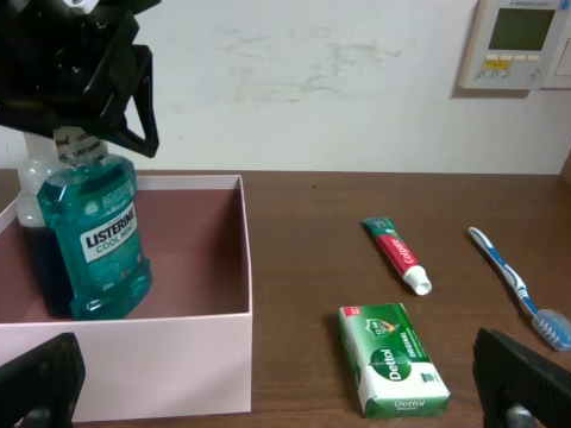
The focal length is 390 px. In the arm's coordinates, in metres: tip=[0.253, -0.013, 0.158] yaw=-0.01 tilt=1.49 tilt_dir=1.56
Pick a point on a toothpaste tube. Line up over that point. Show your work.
Toothpaste tube: at (381, 227)
Where the gripper would land: below the image
Error right in the image ≈ 0.137 m
Error up in the image ≈ 0.328 m
Image right, in the arm's axes = (cos(yaw), sin(yaw)) = (cos(-0.01), sin(-0.01)) = (1.000, -0.010)
Image up, in the arm's axes = (-sin(yaw), cos(yaw)) = (0.010, 1.000)
Move = error right * image right + error up * image up = 0.137 * (1.000, -0.010) + 0.328 * (0.010, 1.000) = (0.140, 0.327) m
Target = tip + move = (0.253, -0.013) + (0.140, 0.327) = (0.393, 0.314) m
Length of the move = sqrt(0.140^2 + 0.327^2) = 0.356 m
Lined up to begin with (within 0.02 m)? 0.356 >= 0.02, so no
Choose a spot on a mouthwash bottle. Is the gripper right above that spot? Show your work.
Mouthwash bottle: at (87, 192)
Where the gripper would land: below the image
Error right in the image ≈ -0.124 m
Error up in the image ≈ 0.168 m
Image right, in the arm's axes = (cos(yaw), sin(yaw)) = (cos(-0.01), sin(-0.01)) = (1.000, -0.010)
Image up, in the arm's axes = (-sin(yaw), cos(yaw)) = (0.010, 1.000)
Move = error right * image right + error up * image up = -0.124 * (1.000, -0.010) + 0.168 * (0.010, 1.000) = (-0.122, 0.169) m
Target = tip + move = (0.253, -0.013) + (-0.122, 0.169) = (0.131, 0.156) m
Length of the move = sqrt((-0.122)^2 + 0.169^2) = 0.208 m
Lined up (within 0.02 m)? 0.208 >= 0.02, so no
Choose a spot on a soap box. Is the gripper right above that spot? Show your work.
Soap box: at (399, 382)
Where the gripper would land: below the image
Error right in the image ≈ 0.091 m
Error up in the image ≈ 0.103 m
Image right, in the arm's axes = (cos(yaw), sin(yaw)) = (cos(-0.01), sin(-0.01)) = (1.000, -0.010)
Image up, in the arm's axes = (-sin(yaw), cos(yaw)) = (0.010, 1.000)
Move = error right * image right + error up * image up = 0.091 * (1.000, -0.010) + 0.103 * (0.010, 1.000) = (0.092, 0.102) m
Target = tip + move = (0.253, -0.013) + (0.092, 0.102) = (0.345, 0.089) m
Length of the move = sqrt(0.092^2 + 0.102^2) = 0.137 m
Lined up (within 0.02 m)? 0.137 >= 0.02, so no
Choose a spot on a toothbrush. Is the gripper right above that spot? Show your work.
Toothbrush: at (552, 325)
Where the gripper would land: below the image
Error right in the image ≈ 0.246 m
Error up in the image ≈ 0.175 m
Image right, in the arm's axes = (cos(yaw), sin(yaw)) = (cos(-0.01), sin(-0.01)) = (1.000, -0.010)
Image up, in the arm's axes = (-sin(yaw), cos(yaw)) = (0.010, 1.000)
Move = error right * image right + error up * image up = 0.246 * (1.000, -0.010) + 0.175 * (0.010, 1.000) = (0.248, 0.173) m
Target = tip + move = (0.253, -0.013) + (0.248, 0.173) = (0.501, 0.160) m
Length of the move = sqrt(0.248^2 + 0.173^2) = 0.302 m
Lined up (within 0.02 m)? 0.302 >= 0.02, so no
